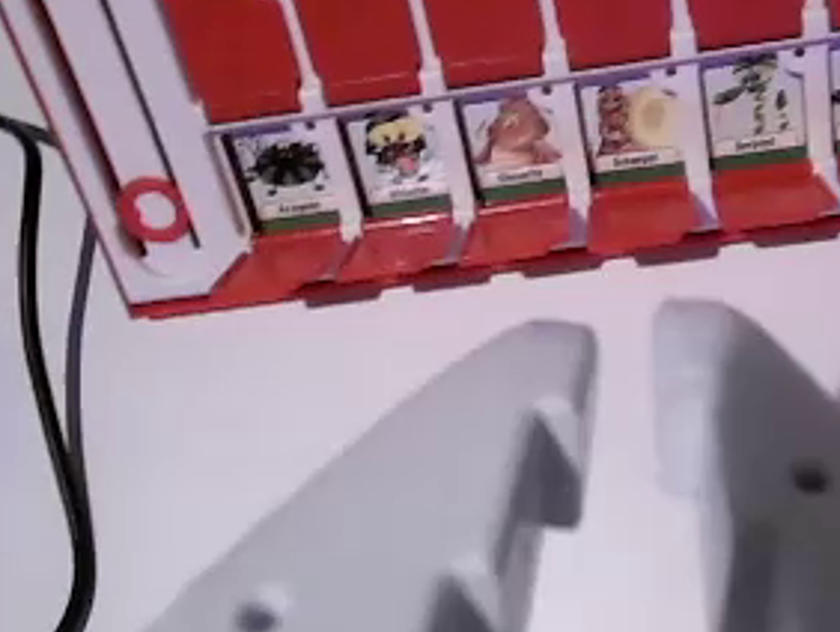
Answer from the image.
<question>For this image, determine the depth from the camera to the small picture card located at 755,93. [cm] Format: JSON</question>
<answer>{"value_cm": 26.1}</answer>
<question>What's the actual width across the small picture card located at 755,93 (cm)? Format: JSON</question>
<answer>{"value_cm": 2.4}</answer>
